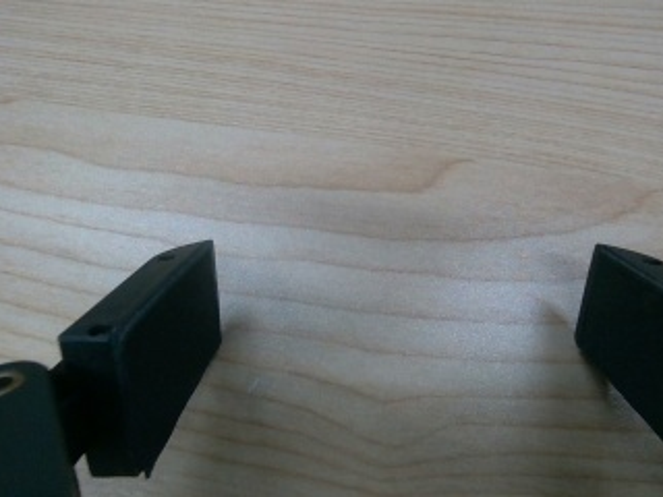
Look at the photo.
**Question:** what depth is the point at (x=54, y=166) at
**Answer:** Approx. 12.8 centimetres.

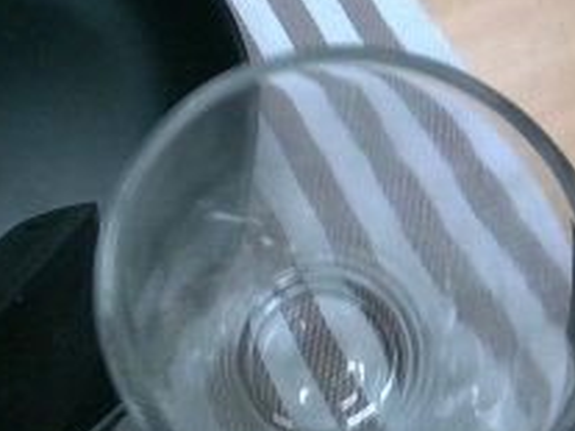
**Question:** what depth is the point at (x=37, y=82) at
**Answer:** Approx. 20.3 centimetres.

